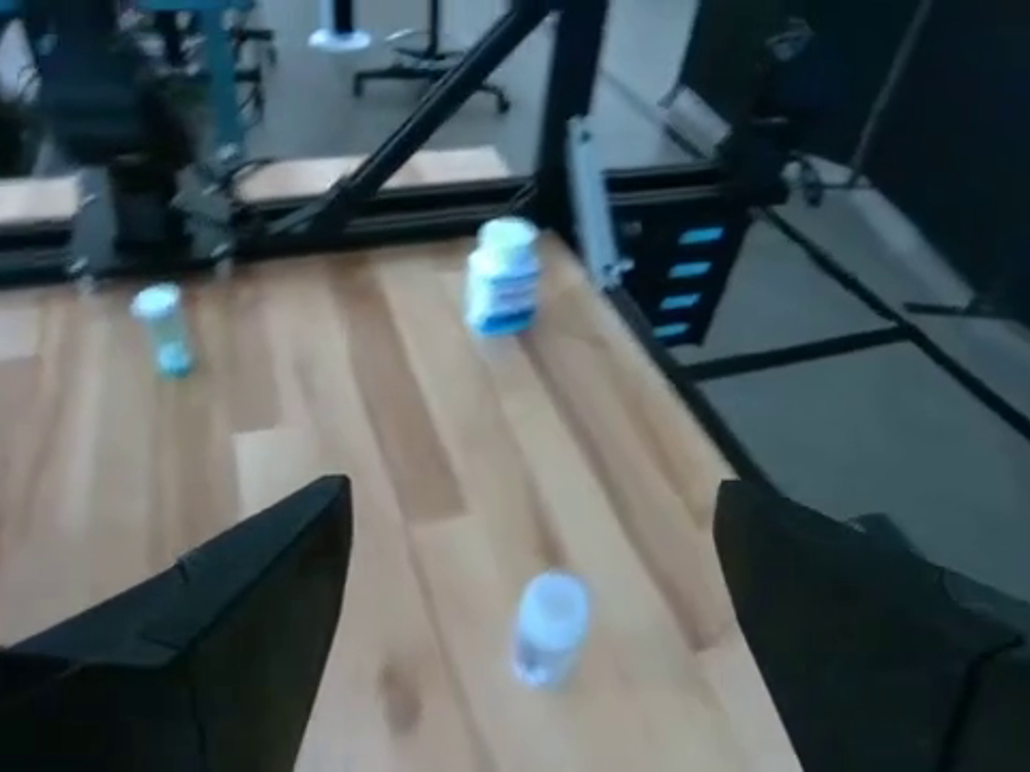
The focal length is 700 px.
What is the longest dimension of the larger bottle @ <503, 281>? Report lengths in millimetres. A rough figure will do. Number only.
Answer: 92
How wide should I open the fingers to get around the larger bottle @ <503, 281>? Report lengths in millimetres. A rough figure will do. Number only.
Answer: 54
Distance, the larger bottle @ <503, 281> to the small white bottle @ <550, 622>? Report lengths in millimetres. A rough figure will do. Number only.
Answer: 278
